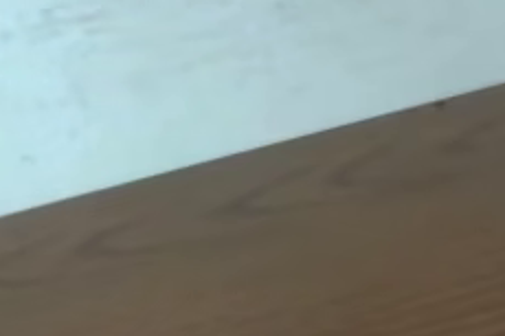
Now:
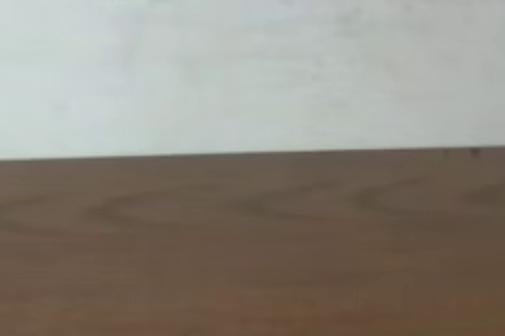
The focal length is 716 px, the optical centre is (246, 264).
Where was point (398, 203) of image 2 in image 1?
[374, 172]
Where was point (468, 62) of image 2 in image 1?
[413, 18]
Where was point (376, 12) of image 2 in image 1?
out of view
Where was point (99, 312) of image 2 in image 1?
out of view
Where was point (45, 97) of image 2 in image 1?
[8, 151]
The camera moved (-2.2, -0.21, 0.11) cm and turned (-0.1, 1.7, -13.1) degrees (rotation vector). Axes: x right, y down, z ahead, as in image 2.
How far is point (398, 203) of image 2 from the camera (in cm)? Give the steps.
In image 1: (374, 172)
Lens distortion: small
With the camera's turn undone = (374, 172) rotated by (0.1, -1.7, 13.1) degrees = (370, 200)
Parallax in x = 370 - 398 = -28 px
Pixels from centre = 370 - 246 = 124 px
Depth = (focal length * move right - pixels from centre * move ahead) / parallax = (716 * (-2.2) - 124 * 0.11) / (-28) = (-1575.2 - 13.64) / (-28) = -1588.84 / (-28) = 56.7 cm
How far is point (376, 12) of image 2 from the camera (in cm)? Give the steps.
In image 1: out of view, so can't triangulate
Depth ≈ 58.9 cm
